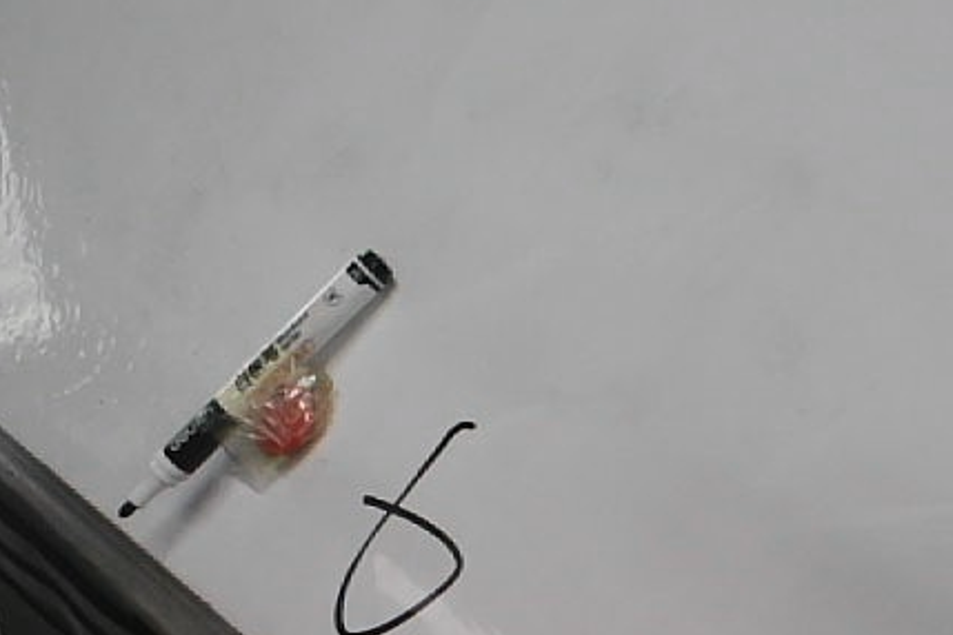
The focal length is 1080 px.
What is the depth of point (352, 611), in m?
0.375
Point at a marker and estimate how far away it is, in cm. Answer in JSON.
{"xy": [365, 278], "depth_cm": 40.6}
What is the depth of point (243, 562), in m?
0.410
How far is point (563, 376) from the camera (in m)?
0.360
